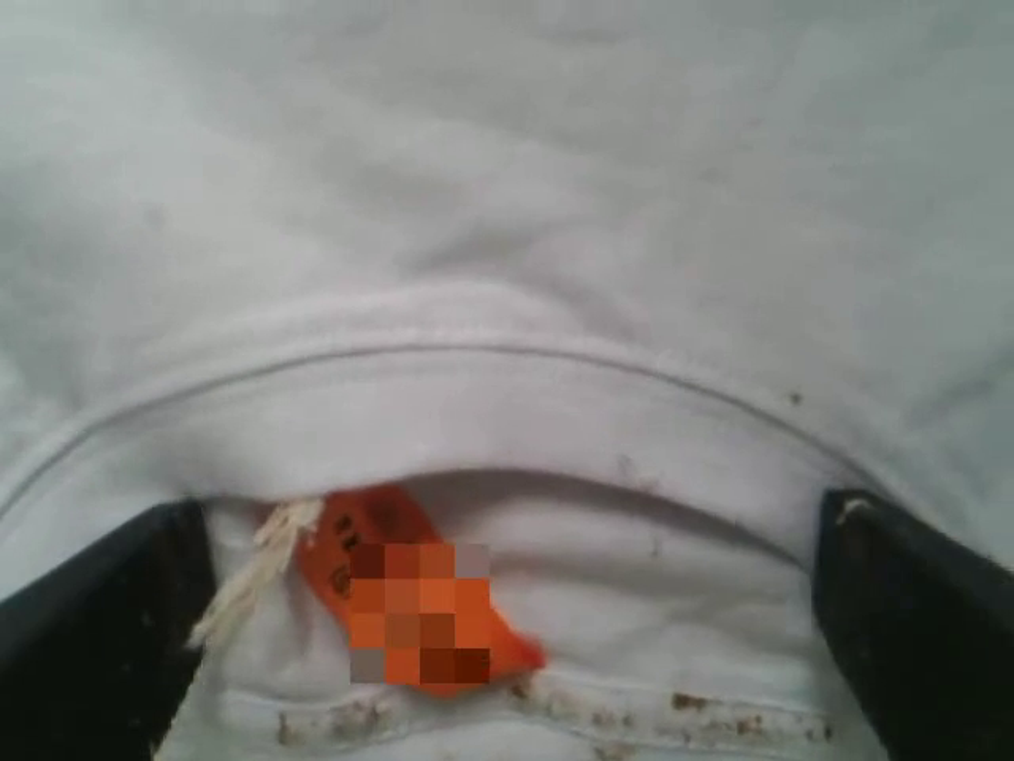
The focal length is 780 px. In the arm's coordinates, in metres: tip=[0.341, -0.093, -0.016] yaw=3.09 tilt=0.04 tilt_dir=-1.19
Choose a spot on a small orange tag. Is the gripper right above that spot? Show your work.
Small orange tag: pixel (406, 593)
Going straight down, the gripper lands at: (514, 553)
Error right in the image ≈ -0.015 m
Error up in the image ≈ -0.001 m
Image right, in the arm's axes = (cos(yaw), sin(yaw)) = (cos(3.09), sin(3.09)) = (-0.999, 0.052)
Image up, in the arm's axes = (-sin(yaw), cos(yaw)) = (-0.052, -0.999)
Move = error right × image right + error up × image up = -0.015 × (-0.999, 0.052) + (-0.001) × (-0.052, -0.999) = (0.015, 0.000) m
Target = tip + move = (0.341, -0.093) + (0.015, 0.000) = (0.356, -0.093) m
Distance to move = √(0.015² + 0.000²) = 0.015 m
Lined up (within 0.02 m)? 0.015 < 0.02, so yes
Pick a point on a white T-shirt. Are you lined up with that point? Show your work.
White T-shirt: pixel (618, 276)
Going straight down, the gripper lands at: (514, 553)
Error right in the image ≈ 0.015 m
Error up in the image ≈ 0.043 m
Image right, in the arm's axes = (cos(yaw), sin(yaw)) = (cos(3.09), sin(3.09)) = (-0.999, 0.052)
Image up, in the arm's axes = (-sin(yaw), cos(yaw)) = (-0.052, -0.999)
Move = error right × image right + error up × image up = 0.015 × (-0.999, 0.052) + 0.043 × (-0.052, -0.999) = (-0.017, -0.042) m
Target = tip + move = (0.341, -0.093) + (-0.017, -0.042) = (0.324, -0.135) m
Distance to move = √((-0.017)² + (-0.042)²) = 0.045 m
Lined up (within 0.02 m)? 0.045 ≥ 0.02, so no
